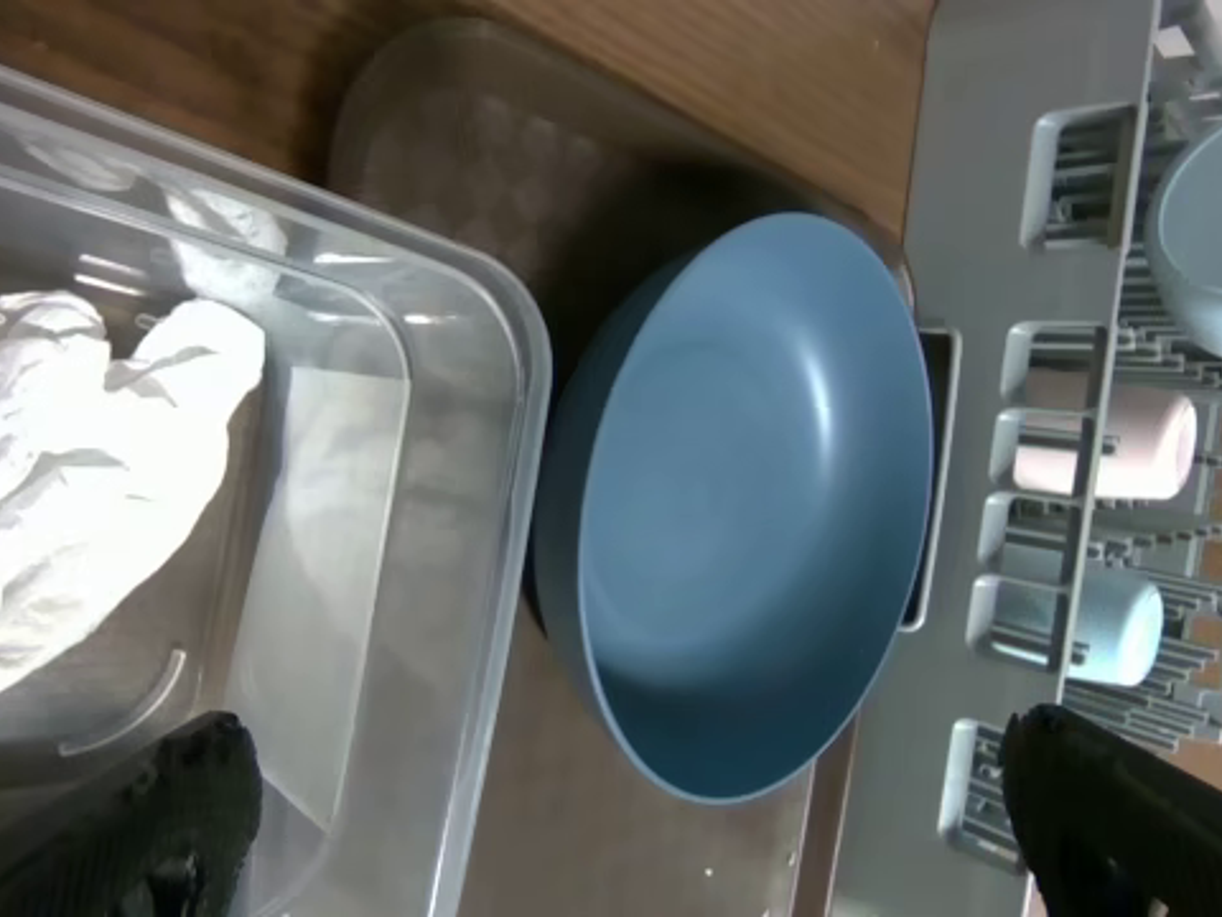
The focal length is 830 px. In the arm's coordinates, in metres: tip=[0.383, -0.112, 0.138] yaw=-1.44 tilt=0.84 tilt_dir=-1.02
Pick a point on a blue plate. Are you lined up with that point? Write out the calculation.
Blue plate: at (734, 510)
Going straight down, the gripper lands at: (192, 540)
Gap right in the image: about 0.205 m
Gap up in the image: about -0.022 m, after correcting for the viewing angle (in raw pixels, the point is above the landing spot)
Image right, in the arm's axes = (cos(yaw), sin(yaw)) = (cos(-1.44), sin(-1.44)) = (0.130, -0.991)
Image up, in the arm's axes = (-sin(yaw), cos(yaw)) = (0.991, 0.130)
Move = gap right * image right + gap up * image up = 0.205 * (0.130, -0.991) + (-0.022) * (0.991, 0.130) = (0.005, -0.206) m
Target = tip + move = (0.383, -0.112) + (0.005, -0.206) = (0.388, -0.318) m
Length of the move = sqrt(0.005^2 + (-0.206)^2) = 0.206 m
Lined up (within 0.02 m)? 0.206 >= 0.02, so no
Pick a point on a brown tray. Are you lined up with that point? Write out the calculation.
Brown tray: at (502, 149)
Going straight down, the gripper lands at: (192, 540)
Gap right in the image: about 0.092 m
Gap up in the image: about 0.103 m
Image right, in the arm's axes = (cos(yaw), sin(yaw)) = (cos(-1.44), sin(-1.44)) = (0.130, -0.991)
Image up, in the arm's axes = (-sin(yaw), cos(yaw)) = (0.991, 0.130)
Move = gap right * image right + gap up * image up = 0.092 * (0.130, -0.991) + 0.103 * (0.991, 0.130) = (0.114, -0.078) m
Target = tip + move = (0.383, -0.112) + (0.114, -0.078) = (0.497, -0.190) m
Length of the move = sqrt(0.114^2 + (-0.078)^2) = 0.138 m
Lined up (within 0.02 m)? 0.138 >= 0.02, so no
